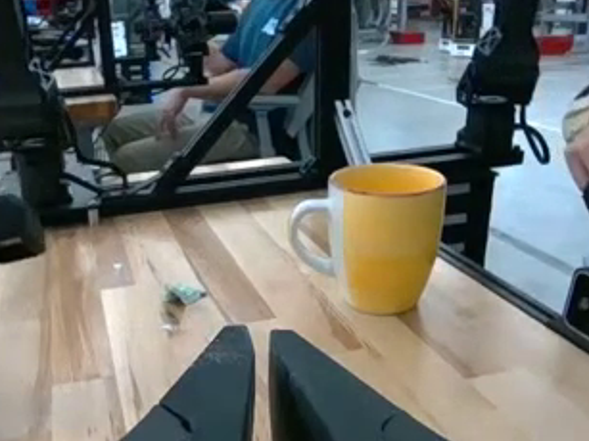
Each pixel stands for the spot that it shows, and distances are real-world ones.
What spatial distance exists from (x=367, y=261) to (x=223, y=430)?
418 mm

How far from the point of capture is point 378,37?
450.1 centimetres

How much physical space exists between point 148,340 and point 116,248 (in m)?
0.202

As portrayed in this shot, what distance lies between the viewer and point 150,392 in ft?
1.307

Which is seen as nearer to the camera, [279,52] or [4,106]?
[4,106]

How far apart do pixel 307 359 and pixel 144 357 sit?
0.375 m

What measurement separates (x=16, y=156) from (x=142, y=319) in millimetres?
314

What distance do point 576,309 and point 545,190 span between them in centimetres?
323.6

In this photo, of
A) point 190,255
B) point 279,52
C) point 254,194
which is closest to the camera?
point 190,255

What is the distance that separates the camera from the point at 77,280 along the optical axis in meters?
0.561

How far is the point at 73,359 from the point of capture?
1.429 ft

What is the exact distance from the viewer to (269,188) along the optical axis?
0.798 metres

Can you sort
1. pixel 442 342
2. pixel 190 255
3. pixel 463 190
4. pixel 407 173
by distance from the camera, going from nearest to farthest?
1. pixel 442 342
2. pixel 407 173
3. pixel 190 255
4. pixel 463 190

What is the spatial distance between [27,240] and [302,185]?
0.485 meters

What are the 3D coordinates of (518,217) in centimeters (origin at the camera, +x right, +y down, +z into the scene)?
(104.7, -0.8, 311.2)

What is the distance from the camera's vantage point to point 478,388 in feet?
1.347

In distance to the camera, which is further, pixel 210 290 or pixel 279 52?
pixel 279 52

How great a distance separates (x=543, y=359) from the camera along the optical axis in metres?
0.441

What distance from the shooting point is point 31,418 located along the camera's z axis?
36.9cm

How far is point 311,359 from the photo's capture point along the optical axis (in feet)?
0.299

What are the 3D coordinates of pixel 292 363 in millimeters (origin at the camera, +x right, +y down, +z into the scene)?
(0, 21, 89)

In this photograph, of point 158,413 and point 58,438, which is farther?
point 58,438

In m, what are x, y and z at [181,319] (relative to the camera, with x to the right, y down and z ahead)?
(-0.092, 0.080, 0.494)
